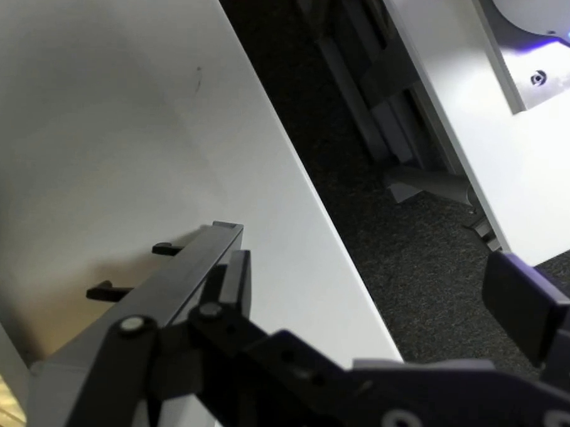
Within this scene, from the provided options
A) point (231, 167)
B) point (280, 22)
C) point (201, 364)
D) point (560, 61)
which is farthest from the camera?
point (280, 22)

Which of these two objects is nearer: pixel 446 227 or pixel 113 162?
pixel 113 162

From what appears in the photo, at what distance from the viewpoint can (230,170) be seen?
360 mm

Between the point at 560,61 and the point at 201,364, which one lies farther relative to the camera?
the point at 560,61

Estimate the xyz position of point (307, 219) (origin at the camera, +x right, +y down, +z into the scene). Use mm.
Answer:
(19, 5, 364)

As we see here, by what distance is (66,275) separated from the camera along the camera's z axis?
14.86 inches

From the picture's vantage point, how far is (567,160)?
49.6 centimetres

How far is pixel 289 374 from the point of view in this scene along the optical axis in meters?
0.084

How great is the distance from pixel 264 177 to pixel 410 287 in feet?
3.480

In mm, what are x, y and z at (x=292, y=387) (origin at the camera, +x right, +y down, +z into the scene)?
(1, 33, 81)

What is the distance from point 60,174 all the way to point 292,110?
3.076ft

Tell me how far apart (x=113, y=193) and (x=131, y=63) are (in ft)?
0.357

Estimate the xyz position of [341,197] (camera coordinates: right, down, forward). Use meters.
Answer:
(0.168, -0.048, 1.272)

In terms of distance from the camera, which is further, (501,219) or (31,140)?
(501,219)

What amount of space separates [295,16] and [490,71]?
839mm

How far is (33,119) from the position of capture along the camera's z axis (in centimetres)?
35.8

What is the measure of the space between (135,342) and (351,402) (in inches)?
2.11

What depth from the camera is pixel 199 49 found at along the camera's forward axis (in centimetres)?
34.7

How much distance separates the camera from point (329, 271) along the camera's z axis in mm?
369

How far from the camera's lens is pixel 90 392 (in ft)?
0.278

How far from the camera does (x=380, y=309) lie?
1.322 meters

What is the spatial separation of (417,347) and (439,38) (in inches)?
42.49

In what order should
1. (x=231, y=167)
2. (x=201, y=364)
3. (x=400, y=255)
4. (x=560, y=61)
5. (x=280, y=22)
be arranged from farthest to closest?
1. (x=400, y=255)
2. (x=280, y=22)
3. (x=560, y=61)
4. (x=231, y=167)
5. (x=201, y=364)
